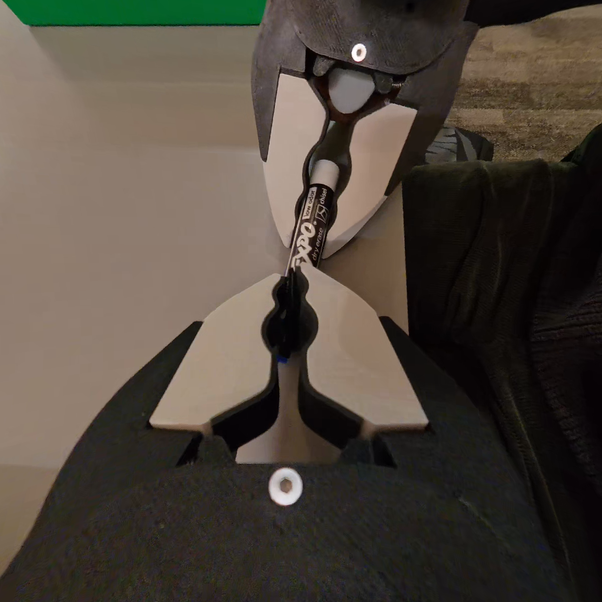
The real-world distance between the grey table seen at <101, 214> and the dark shoe seen at <463, 145> is approximately 1040mm.
The black dry-erase marker seen at <312, 224> has a depth from the camera of 160mm.
The camera sees the dark shoe seen at <463, 145> at a depth of 890mm.
